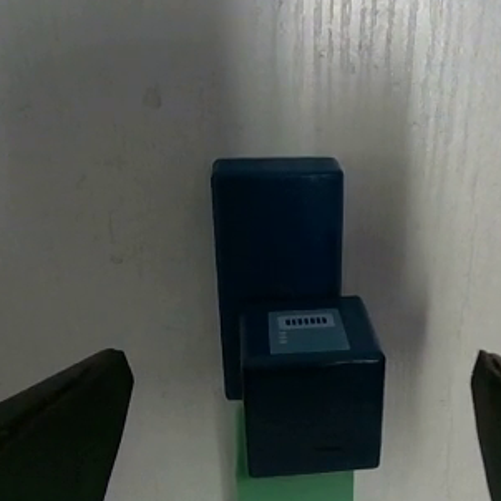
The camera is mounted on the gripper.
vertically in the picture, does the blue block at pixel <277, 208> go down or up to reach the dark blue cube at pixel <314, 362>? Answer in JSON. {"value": "down"}
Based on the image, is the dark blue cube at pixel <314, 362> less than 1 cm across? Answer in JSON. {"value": false}
